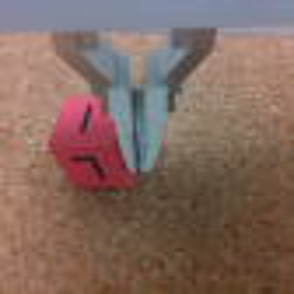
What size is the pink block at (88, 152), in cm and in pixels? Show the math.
Physical span: about 4.7 cm
Edges: (66, 100), (103, 187)
Span in the image = sqrt((103 - 66)^2 + (187 - 100)^2) = 95 px
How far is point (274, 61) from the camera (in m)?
0.258
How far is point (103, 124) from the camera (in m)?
0.170
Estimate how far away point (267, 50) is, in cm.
26.5
